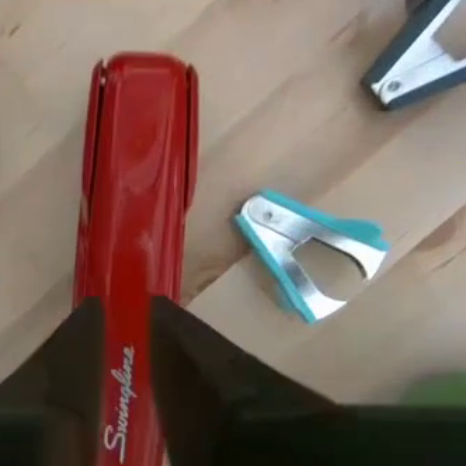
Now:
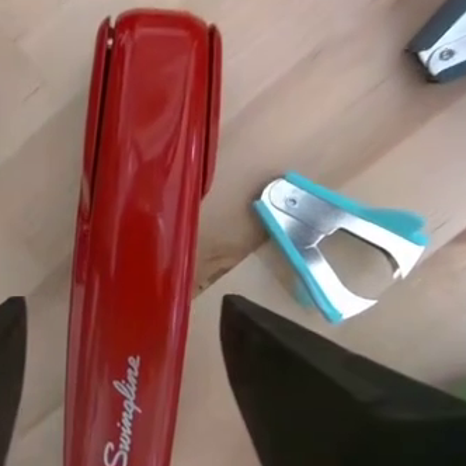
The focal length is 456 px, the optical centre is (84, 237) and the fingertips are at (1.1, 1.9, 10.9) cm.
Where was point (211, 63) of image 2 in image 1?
[189, 97]
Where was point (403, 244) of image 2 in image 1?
[367, 250]
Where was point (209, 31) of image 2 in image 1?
[187, 71]
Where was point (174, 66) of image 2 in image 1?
[158, 100]
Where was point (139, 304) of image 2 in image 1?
[132, 302]
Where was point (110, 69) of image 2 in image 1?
[103, 103]
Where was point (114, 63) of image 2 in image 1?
[106, 99]
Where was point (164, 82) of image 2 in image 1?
[150, 113]
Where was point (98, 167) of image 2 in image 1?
[95, 189]
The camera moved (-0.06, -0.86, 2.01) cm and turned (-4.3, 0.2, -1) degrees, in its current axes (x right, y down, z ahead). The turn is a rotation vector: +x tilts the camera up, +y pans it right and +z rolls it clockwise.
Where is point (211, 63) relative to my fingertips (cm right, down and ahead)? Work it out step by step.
Match in image 1: (189, 97)
Lens distortion: small
Without the rotation = (189, 97) rotated by (4.3, -0.2, 1) degrees = (193, 61)
Parallax in x = 193 - 211 = -18 px
Pixels from centre = 193 - 84 = 109 px
Depth = (focal length * move right - pixels from centre * move ahead) / parallax = (456 * (-0.06) - 109 * 2.01) / (-18) = (-27.36 - 219.09) / (-18) = -246.45 / (-18) = 13.7 cm
Right of the camera = (x - centre x) * depth / focal length = (211 - 84) * 13.7 / 456 = 3.8 cm
Down from the camera = (y - centre y) * depth / focal length = (63 - 237) * 13.7 / 456 = -5.2 cm
From the fingertips = (right, down, depth) - fingertips = (3.8, -5.2, 13.7) - (1.1, 1.9, 10.9) = (2.7, -7.1, 2.8) cm
If I closed now, would that point be between the fingertips? no
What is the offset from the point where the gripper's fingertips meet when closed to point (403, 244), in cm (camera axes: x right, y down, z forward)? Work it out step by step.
Match in image 1: (367, 250)
Lens distortion: small
Without the rotation = (367, 250) rotated by (4.3, -0.2, 1) degrees = (365, 221)
Parallax in x = 365 - 403 = -38 px
Pixels from centre = 365 - 84 = 281 px
Depth = (focal length * move right - pixels from centre * move ahead) / parallax = (456 * (-0.06) - 281 * 2.01) / (-38) = (-27.36 - 564.81) / (-38) = -592.17 / (-38) = 15.6 cm
Right of the camera ≈ 11.1 cm
Down from the camera ≈ 0.3 cm
From the fingertips = (right, down, depth) - fingertips = (11.1, 0.3, 15.6) - (1.1, 1.9, 10.9) = (10.0, -1.6, 4.7) cm
If I closed now, would that point be between the fingertips? no
